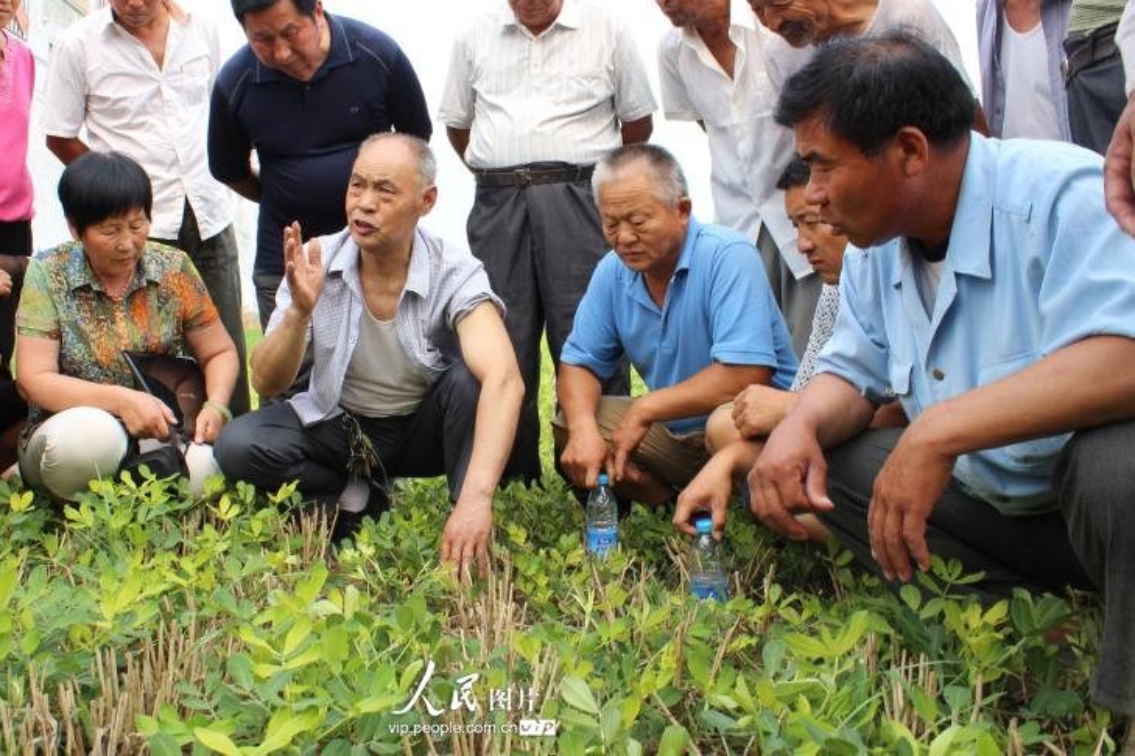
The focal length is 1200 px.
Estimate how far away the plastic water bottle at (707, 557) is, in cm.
363.9
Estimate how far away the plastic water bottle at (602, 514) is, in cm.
428.1
